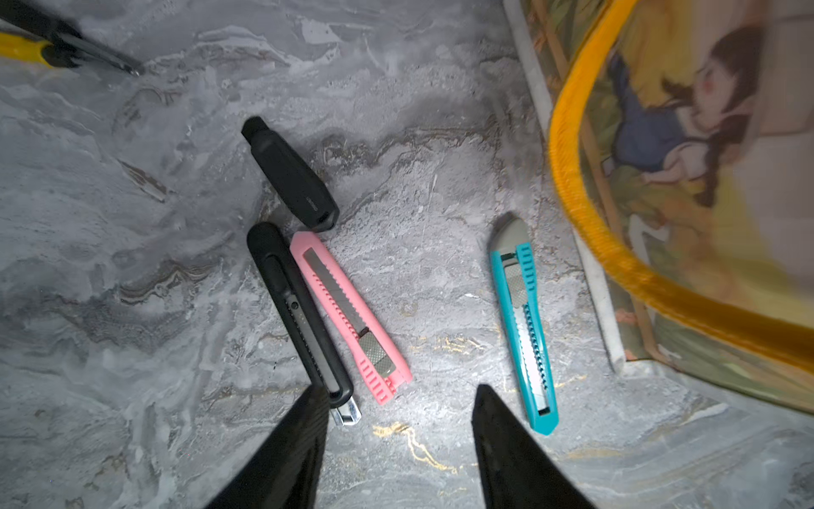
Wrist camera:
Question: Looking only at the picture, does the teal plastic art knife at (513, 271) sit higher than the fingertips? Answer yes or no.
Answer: yes

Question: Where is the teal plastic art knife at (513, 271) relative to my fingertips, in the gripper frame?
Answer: right by 8.6 cm / down by 3.0 cm / forward by 12.4 cm

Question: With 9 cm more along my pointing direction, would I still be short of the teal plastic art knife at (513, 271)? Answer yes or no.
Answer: yes

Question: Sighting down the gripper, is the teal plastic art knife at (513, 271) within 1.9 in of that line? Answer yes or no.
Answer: no

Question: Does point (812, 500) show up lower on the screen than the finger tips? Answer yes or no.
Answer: yes

